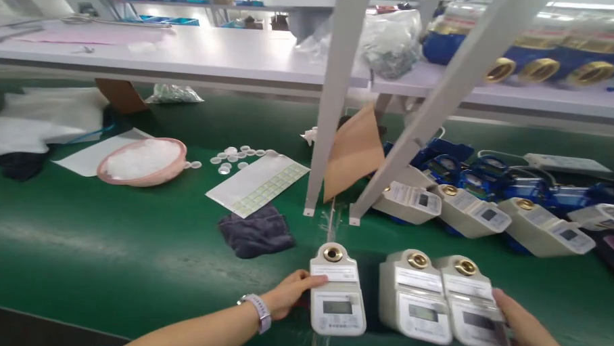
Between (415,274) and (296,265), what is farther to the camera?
(296,265)

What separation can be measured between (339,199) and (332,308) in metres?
0.36

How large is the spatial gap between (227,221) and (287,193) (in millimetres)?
205

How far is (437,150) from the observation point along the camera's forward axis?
30.49 inches

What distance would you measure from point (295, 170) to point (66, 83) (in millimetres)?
973

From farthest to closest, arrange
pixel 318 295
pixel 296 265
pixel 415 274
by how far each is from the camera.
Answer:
pixel 296 265, pixel 415 274, pixel 318 295

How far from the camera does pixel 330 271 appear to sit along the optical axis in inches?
15.56

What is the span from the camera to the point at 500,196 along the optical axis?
62.7 centimetres

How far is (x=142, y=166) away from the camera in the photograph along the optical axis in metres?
0.60

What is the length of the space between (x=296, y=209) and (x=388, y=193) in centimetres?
26.3

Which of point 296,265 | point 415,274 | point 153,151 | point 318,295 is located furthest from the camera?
point 153,151

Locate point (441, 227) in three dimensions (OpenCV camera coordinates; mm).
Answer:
(370, 200, 607)

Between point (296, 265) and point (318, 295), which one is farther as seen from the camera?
point (296, 265)

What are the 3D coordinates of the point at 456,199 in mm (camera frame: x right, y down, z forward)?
(377, 88, 557)

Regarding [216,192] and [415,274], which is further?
[216,192]

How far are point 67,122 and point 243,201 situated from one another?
783mm

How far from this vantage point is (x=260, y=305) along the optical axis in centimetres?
34.0

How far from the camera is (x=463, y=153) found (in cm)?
75.6

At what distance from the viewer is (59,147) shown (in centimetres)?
77.5

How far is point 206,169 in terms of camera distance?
30.44 inches

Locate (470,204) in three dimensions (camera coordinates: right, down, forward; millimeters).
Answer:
(408, 103, 553)

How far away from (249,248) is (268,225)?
87 millimetres

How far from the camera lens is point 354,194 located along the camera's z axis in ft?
2.15
